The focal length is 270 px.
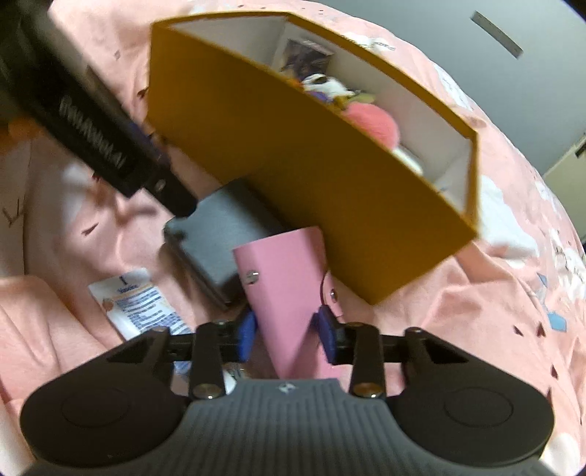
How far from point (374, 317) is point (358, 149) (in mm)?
133

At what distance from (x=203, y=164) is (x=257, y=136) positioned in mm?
83

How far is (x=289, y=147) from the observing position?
0.564ft

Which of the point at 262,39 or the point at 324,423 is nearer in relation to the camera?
the point at 324,423

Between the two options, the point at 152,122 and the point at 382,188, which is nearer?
the point at 382,188

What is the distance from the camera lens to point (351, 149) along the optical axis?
0.484 ft

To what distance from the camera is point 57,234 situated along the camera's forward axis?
0.14 meters

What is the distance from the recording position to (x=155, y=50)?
0.17m

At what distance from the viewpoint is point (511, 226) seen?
0.838ft

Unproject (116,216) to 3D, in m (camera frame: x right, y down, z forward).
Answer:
(-0.143, -0.025, 0.196)

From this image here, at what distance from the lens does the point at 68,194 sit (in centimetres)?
15.3

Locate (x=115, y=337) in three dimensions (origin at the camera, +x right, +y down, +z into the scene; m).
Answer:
(-0.113, 0.059, 0.146)

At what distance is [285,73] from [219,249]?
0.27 m

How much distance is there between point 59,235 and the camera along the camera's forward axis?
0.14 metres

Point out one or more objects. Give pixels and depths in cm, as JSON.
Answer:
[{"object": "pink wallet", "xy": [284, 289], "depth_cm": 12.9}, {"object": "bedspread", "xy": [476, 311], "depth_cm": 17.6}, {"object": "box", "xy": [330, 176], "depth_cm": 16.9}]

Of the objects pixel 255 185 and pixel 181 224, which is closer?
pixel 181 224

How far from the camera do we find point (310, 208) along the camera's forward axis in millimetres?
197

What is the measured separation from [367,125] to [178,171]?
0.663 ft
